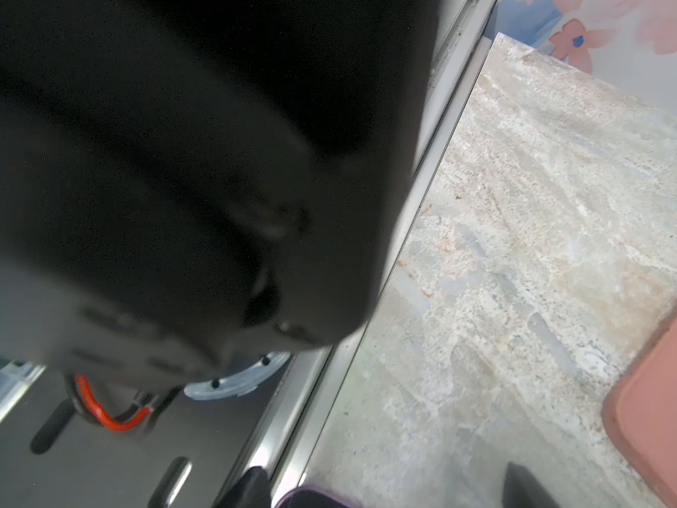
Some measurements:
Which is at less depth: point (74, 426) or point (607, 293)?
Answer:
point (74, 426)
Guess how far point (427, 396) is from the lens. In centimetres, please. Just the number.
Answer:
14.4
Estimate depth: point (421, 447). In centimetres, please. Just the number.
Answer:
13.5
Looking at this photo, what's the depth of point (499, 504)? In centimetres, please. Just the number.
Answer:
12.8
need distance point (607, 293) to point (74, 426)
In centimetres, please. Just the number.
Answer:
22.4
